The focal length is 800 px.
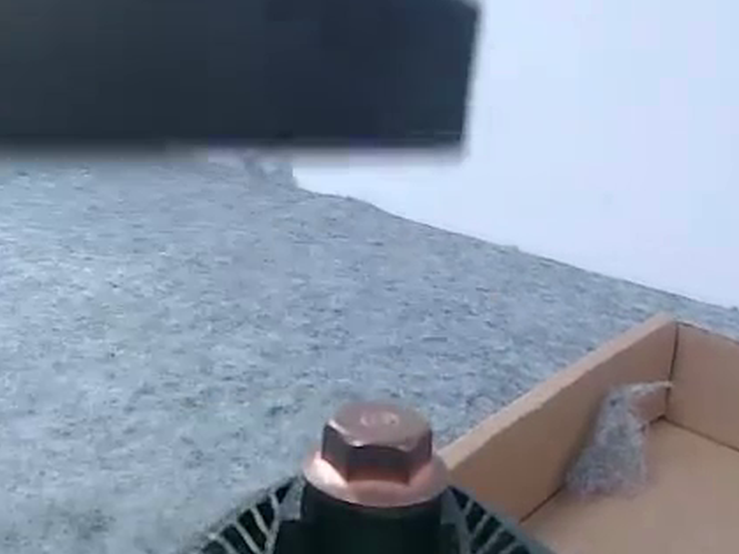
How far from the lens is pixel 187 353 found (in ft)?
1.170

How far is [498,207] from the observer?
0.511 m

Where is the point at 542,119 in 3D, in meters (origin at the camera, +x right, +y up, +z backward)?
(0.103, 0.093, -0.478)

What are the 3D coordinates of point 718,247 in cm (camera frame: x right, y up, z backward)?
(19.9, 1.7, -45.3)

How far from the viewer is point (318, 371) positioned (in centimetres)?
35.0

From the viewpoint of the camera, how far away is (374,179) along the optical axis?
21.61 inches

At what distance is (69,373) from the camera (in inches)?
13.18

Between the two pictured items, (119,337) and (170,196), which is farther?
(170,196)

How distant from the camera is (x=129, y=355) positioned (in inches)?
13.81

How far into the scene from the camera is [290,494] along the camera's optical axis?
0.119m

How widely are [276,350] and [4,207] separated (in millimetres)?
237

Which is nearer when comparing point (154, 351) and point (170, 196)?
point (154, 351)

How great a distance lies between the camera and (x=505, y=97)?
0.485 meters

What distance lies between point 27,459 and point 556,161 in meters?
0.334

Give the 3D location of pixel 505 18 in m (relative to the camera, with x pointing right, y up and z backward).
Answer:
(0.078, 0.148, -0.469)

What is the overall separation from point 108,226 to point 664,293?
33.0 cm

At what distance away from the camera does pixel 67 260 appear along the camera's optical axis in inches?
17.20

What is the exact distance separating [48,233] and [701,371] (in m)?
0.356

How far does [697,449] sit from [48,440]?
249 mm

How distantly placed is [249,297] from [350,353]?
0.073m
